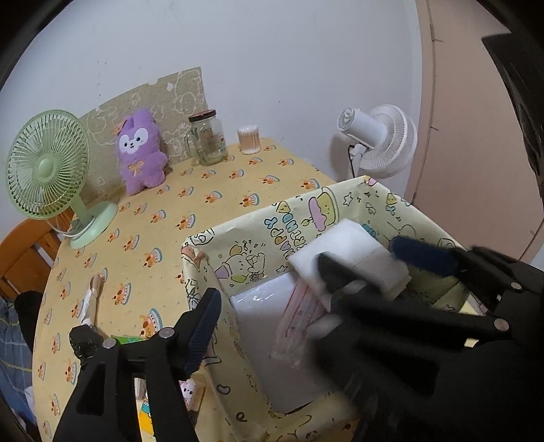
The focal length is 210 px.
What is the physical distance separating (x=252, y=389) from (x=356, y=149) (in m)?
0.721

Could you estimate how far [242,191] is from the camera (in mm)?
385

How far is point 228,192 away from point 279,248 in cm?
23.8

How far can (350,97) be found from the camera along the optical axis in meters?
0.648

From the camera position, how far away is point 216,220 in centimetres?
33.2

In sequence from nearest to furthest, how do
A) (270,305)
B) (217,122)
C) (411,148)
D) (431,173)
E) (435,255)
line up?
1. (435,255)
2. (270,305)
3. (217,122)
4. (411,148)
5. (431,173)

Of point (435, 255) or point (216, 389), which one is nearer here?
point (216, 389)

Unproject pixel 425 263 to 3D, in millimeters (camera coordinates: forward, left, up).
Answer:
(111, -99, -17)

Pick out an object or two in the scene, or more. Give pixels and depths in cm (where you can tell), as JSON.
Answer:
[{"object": "orange chair", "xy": [24, 258]}, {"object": "purple plush bunny", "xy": [141, 151], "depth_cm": 41.4}, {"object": "white floor fan", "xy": [381, 139], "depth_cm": 58.3}, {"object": "white foam block", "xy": [350, 252], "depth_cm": 16.7}, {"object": "glass jar", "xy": [207, 136]}, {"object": "cotton swab tub", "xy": [249, 139], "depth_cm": 50.6}]

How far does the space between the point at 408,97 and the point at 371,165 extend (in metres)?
0.589

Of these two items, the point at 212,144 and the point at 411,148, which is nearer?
the point at 212,144

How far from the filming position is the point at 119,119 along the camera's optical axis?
398 mm

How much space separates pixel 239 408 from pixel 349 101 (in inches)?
35.68

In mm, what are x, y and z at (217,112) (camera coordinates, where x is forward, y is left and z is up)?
(528, 170, 373)

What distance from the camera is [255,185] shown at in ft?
1.299

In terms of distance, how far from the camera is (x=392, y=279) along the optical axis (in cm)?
14.0

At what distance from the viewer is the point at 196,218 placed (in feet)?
1.135

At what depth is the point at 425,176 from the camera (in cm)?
92.7
